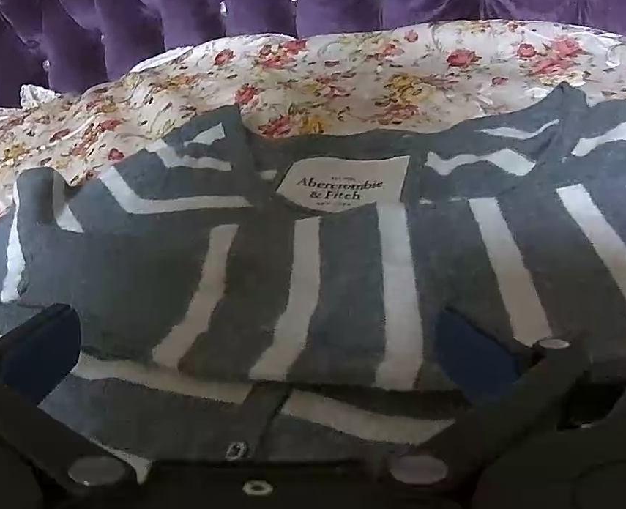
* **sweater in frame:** YES
